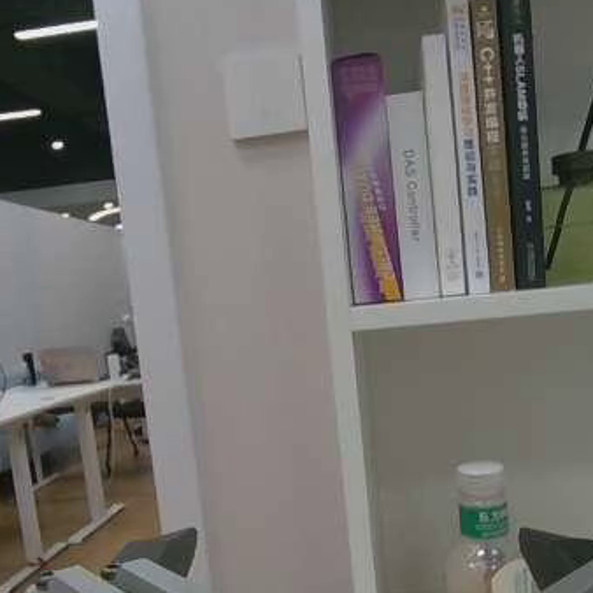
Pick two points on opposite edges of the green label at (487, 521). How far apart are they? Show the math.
True span ~ 3.9 cm
Edges: (460, 521), (507, 521)
Apparent span = 507 - 460 = 47 px
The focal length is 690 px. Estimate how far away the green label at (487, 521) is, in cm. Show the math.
Depth = focal length * true span / apparent span = 690 * 3.9 / 47 = 57.3 cm
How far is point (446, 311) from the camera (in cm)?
52.7
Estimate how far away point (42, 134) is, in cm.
626.6
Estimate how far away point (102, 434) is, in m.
5.321
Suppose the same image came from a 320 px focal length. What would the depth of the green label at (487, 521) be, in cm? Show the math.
Depth = focal length * true span / apparent span = 320 * 3.9 / 47 = 26.6 cm
